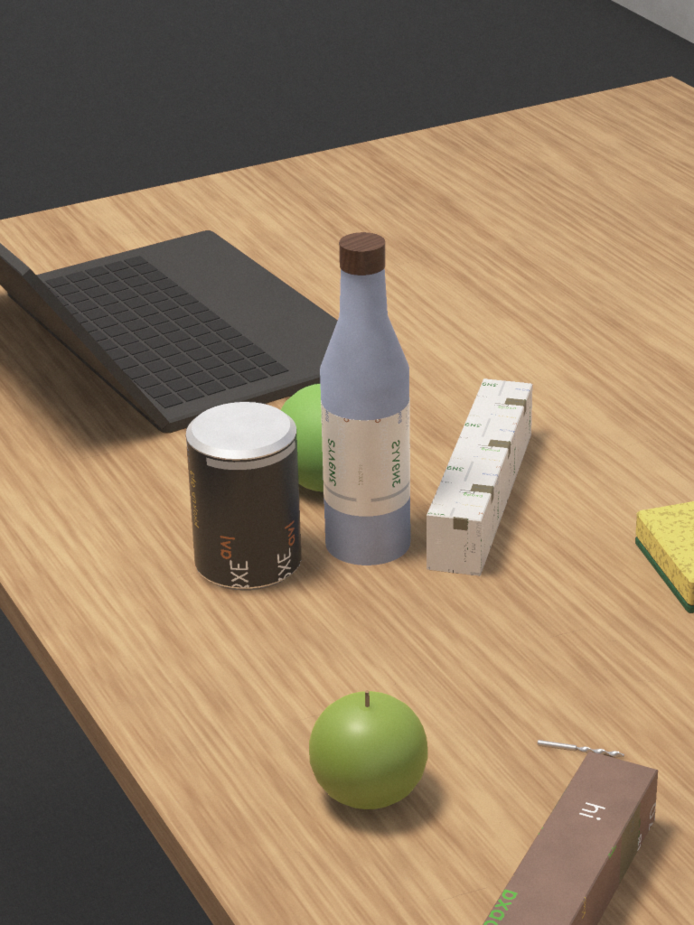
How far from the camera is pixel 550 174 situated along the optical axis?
2052mm

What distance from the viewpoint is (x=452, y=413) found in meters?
1.644

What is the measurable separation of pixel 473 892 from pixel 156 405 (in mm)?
591

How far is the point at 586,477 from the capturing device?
1.555 meters

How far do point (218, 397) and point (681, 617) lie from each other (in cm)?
43.8

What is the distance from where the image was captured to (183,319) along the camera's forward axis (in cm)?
176.7

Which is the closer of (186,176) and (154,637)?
(154,637)

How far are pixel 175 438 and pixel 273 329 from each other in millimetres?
175

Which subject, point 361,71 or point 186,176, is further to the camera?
point 361,71

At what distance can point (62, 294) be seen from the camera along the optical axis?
1.813 metres

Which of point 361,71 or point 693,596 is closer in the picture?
point 693,596

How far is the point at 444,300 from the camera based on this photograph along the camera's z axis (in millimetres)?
1817

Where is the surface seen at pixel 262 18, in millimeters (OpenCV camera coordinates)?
(-212, -1116, 5301)

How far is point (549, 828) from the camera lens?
1.158m

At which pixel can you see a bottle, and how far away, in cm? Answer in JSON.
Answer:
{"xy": [365, 415], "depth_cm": 139.9}

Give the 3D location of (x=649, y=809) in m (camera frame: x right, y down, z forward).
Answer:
(0.172, 0.198, 1.201)

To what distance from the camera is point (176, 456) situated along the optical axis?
62.79 inches

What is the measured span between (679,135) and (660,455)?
648mm
